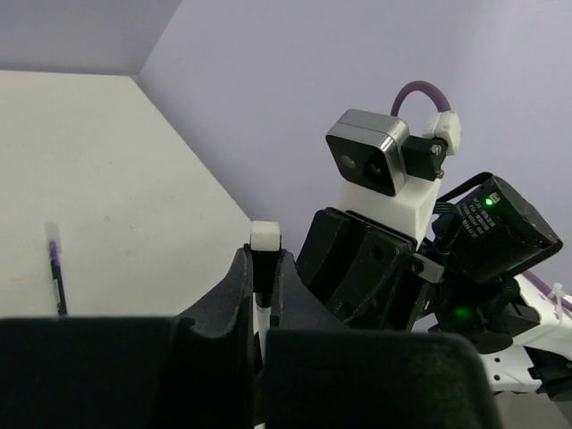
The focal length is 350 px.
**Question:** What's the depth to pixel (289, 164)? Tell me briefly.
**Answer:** Somewhere near 74.7 centimetres.

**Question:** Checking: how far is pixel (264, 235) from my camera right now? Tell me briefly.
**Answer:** The camera is 13.5 centimetres from pixel (264, 235).

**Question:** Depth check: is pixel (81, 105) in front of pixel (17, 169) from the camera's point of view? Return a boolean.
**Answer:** False

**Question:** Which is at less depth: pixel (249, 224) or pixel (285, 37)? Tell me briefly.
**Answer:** Pixel (285, 37), it seems.

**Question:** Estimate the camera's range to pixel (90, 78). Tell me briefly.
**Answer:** Maybe 68.4 centimetres.

